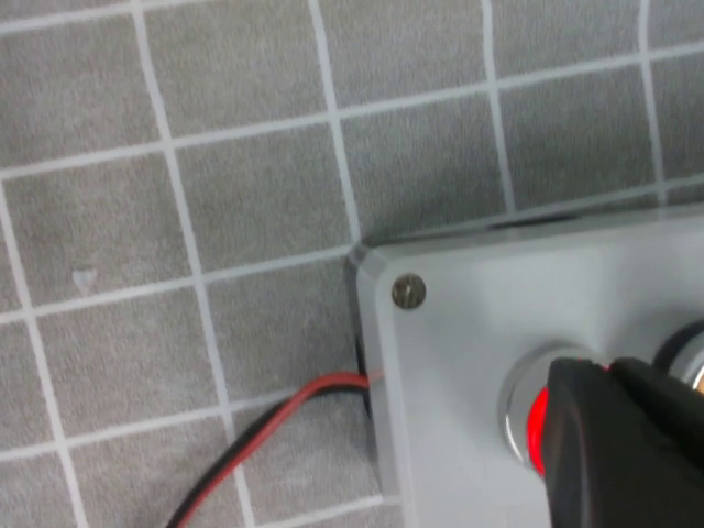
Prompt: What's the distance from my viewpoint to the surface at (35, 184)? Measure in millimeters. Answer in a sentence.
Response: From the lens, the surface at (35, 184) is about 186 mm away.

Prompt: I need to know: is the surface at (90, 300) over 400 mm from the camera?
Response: no

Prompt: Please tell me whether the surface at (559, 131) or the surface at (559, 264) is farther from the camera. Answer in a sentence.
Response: Measured from the camera, the farther of the surface at (559, 131) and the surface at (559, 264) is the surface at (559, 131).

